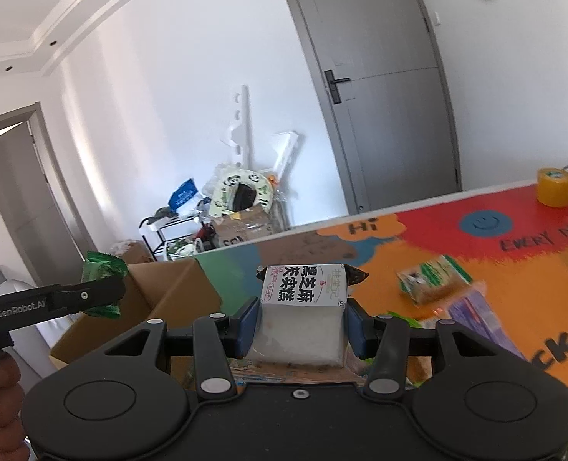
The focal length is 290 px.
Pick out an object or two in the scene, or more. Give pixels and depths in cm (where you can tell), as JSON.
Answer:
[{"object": "white snack packet", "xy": [304, 311], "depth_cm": 12.7}, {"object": "yellow tape roll", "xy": [554, 187]}]

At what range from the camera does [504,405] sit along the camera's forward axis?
3.8 centimetres

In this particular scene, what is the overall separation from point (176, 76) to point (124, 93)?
1.709ft

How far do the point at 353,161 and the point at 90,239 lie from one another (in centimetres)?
255.3

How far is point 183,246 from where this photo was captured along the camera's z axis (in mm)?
1943

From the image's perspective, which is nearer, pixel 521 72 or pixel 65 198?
pixel 521 72

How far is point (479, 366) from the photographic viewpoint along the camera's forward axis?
0.176ft

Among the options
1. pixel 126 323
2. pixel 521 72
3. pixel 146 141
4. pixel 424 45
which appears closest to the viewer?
pixel 126 323

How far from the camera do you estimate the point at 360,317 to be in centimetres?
10.4

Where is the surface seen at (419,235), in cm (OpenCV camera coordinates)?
(21.8, 0.7, 43.0)

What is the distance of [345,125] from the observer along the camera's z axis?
1.793 metres

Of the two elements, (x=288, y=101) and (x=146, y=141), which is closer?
(x=288, y=101)

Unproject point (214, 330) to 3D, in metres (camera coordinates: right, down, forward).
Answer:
(-0.023, 0.032, 0.087)

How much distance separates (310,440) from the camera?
4.1cm

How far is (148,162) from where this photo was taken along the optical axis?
2136mm

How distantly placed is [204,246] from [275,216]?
0.611 m

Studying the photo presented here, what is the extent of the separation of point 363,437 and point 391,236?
44.7 centimetres

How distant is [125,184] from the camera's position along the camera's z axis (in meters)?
2.273
